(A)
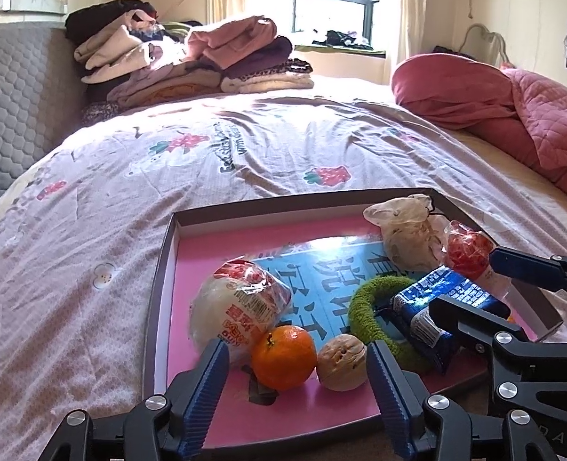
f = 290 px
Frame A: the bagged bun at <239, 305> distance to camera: 15.7 centimeters
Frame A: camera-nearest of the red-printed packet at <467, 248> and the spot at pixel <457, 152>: the red-printed packet at <467, 248>
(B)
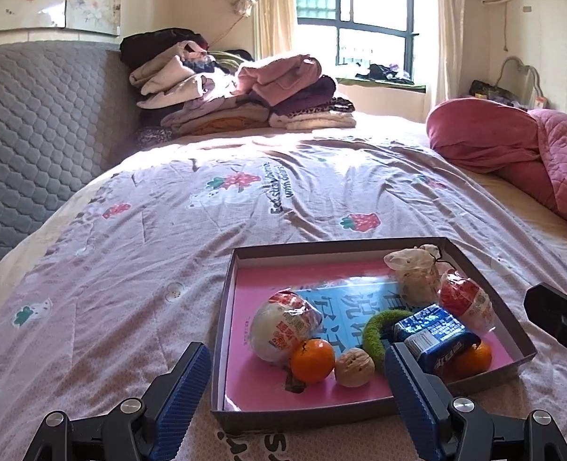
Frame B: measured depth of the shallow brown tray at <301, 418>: 17.5 centimeters
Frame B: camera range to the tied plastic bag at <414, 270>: 29.6 centimeters
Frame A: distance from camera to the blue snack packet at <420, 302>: 15.8 centimeters
